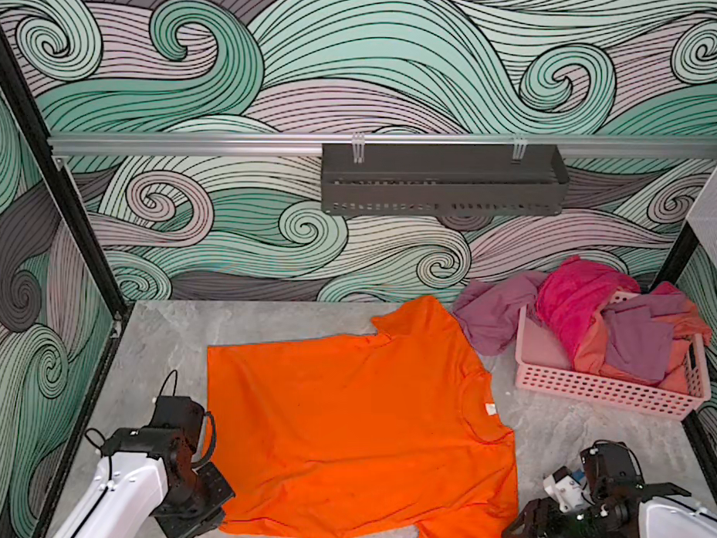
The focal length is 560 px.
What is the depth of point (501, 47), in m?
0.86
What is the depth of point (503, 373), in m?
1.12
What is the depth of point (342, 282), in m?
1.22
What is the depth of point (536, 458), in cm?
99.0
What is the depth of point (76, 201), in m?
1.06
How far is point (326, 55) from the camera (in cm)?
87.8
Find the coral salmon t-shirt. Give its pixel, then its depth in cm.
(688, 328), 108.7 cm
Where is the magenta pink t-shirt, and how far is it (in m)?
(573, 296), 1.089 m
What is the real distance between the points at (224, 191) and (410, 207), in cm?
35.2
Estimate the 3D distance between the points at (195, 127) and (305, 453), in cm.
60.2
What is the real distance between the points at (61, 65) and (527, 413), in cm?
98.6
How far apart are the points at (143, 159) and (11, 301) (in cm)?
33.4
